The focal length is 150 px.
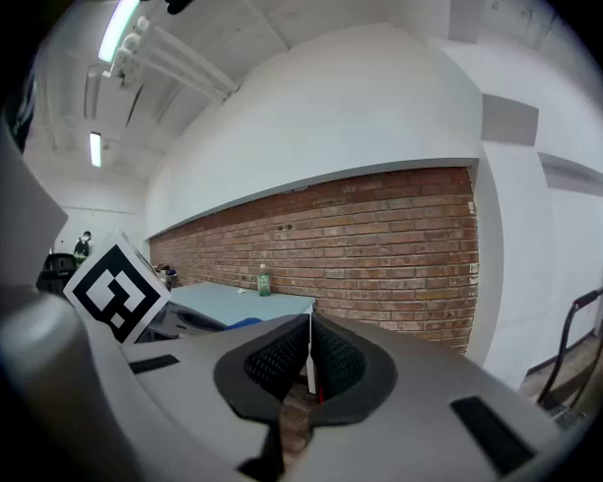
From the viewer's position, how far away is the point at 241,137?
1019 millimetres

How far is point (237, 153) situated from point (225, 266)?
0.970 metres

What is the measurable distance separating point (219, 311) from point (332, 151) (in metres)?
1.054

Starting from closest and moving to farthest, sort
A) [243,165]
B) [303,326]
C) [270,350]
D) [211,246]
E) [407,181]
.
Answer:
[270,350]
[303,326]
[407,181]
[243,165]
[211,246]

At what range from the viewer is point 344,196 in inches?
32.05

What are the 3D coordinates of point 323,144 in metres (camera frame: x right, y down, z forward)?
(0.116, -0.525, 0.717)

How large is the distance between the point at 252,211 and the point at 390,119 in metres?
1.076

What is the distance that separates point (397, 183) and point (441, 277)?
55.1 centimetres

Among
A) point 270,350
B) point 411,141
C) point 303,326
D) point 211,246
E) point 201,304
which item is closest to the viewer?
point 270,350

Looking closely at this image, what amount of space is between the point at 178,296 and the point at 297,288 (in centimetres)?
94.6

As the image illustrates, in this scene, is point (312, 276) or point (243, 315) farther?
point (312, 276)

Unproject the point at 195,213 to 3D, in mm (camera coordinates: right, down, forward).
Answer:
(-1041, -267, 1287)

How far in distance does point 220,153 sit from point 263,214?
2.463 feet

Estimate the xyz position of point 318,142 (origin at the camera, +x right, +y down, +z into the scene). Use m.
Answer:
(0.091, -0.546, 0.729)

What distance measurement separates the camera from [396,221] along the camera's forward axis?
689 millimetres

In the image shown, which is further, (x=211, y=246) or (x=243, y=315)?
(x=211, y=246)

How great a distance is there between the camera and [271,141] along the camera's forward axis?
2.880ft

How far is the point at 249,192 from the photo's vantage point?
3.104 feet

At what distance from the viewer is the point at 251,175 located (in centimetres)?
94.4

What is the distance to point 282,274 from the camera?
99.5 centimetres

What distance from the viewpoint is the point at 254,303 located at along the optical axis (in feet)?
2.744

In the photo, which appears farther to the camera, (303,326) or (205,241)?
(205,241)

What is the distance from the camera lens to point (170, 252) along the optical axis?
195.7 cm
